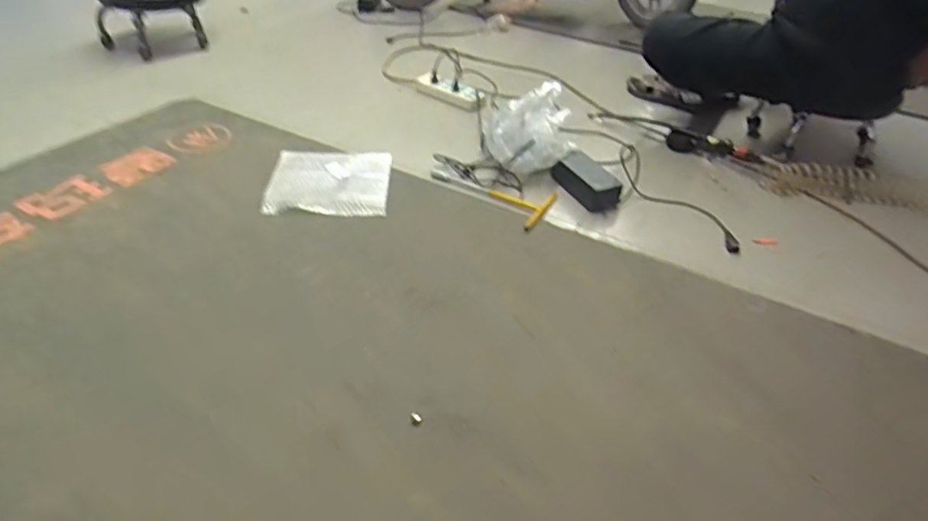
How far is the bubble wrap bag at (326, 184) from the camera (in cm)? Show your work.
Opposite edges: (266, 186), (389, 188)
True span ≈ 30.2 cm
Span in the image = √((389 - 266)² + (188 - 186)²) = 123 px
Focal length ≈ 560 px
Depth = focal length × true span / span in the image = 560 × 30.2 / 123 = 137.5 cm
